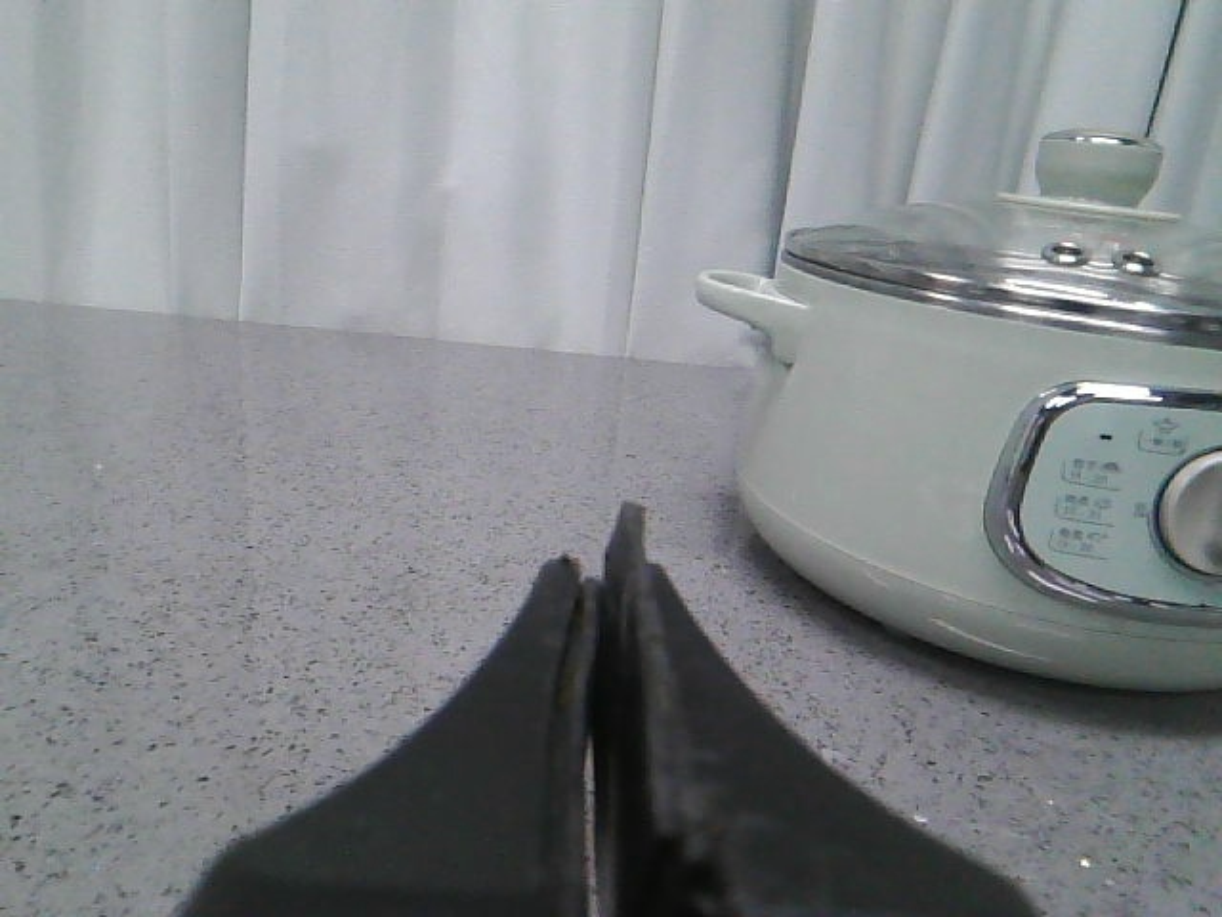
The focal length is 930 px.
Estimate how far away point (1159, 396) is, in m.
0.287
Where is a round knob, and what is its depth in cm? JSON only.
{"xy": [1098, 170], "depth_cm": 36.9}
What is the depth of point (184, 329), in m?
0.721
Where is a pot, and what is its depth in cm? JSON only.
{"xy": [955, 480], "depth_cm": 31.3}
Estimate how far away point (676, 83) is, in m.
0.719
